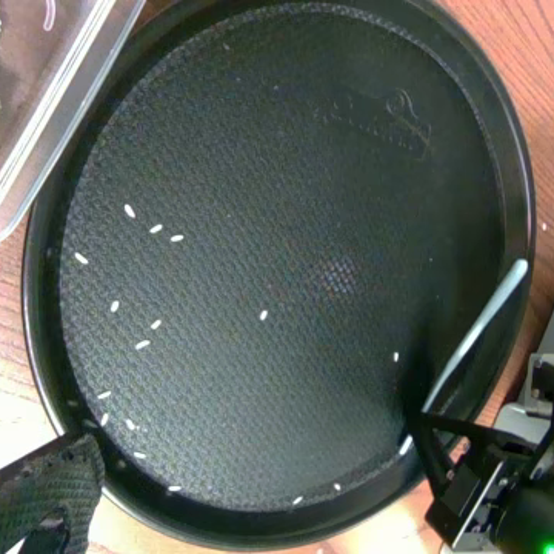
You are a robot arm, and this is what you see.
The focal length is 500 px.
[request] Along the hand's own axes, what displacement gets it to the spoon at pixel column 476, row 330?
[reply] Right 11.0 centimeters, down 13.8 centimeters and forward 26.6 centimeters
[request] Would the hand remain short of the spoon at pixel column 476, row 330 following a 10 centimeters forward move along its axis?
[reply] Yes
